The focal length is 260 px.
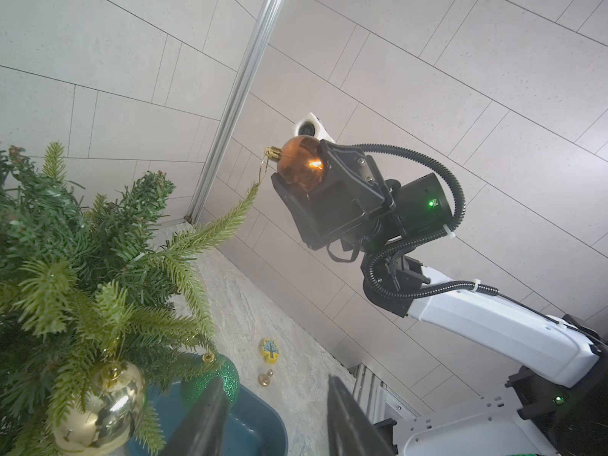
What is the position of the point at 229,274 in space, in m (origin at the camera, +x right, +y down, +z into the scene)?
(-0.225, 0.132, 0.736)

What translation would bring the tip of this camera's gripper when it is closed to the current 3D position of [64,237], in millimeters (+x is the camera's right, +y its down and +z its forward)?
(-141, -49, 53)

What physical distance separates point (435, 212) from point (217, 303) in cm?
52.7

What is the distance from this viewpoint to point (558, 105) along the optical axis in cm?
54.7

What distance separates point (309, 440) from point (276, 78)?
31.73 inches

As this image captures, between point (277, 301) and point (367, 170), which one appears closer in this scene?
point (367, 170)

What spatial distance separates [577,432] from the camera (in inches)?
12.02

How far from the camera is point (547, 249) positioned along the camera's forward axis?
591 millimetres

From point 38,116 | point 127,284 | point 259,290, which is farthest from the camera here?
point 259,290

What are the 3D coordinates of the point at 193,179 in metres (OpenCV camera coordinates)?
(-0.353, -0.141, 0.783)

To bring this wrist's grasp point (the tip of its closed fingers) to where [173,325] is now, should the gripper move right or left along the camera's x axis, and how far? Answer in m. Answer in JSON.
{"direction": "left", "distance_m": 0.083}

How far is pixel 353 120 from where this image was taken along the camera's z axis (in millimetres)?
658

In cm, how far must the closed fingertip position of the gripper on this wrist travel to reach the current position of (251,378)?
51.3

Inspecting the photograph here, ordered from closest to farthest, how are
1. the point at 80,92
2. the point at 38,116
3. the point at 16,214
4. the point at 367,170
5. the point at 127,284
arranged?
the point at 16,214 < the point at 127,284 < the point at 367,170 < the point at 38,116 < the point at 80,92

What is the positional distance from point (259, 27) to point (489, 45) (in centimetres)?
50.6

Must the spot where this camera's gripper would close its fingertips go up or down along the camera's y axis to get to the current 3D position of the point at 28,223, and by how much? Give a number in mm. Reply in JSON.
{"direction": "up", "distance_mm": 57}

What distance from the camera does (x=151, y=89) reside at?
51.8 centimetres

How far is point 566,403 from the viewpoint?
30.9cm

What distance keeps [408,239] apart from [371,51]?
1.589ft

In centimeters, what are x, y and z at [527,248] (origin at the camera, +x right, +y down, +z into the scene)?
(47.6, 4.4, 60.1)

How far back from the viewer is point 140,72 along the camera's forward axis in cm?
48.2

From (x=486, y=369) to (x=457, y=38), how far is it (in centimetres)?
71.1

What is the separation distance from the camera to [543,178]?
22.54 inches

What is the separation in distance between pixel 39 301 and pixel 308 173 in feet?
0.64

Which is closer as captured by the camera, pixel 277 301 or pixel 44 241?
pixel 44 241

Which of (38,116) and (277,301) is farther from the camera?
(277,301)

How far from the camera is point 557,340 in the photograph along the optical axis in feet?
1.03
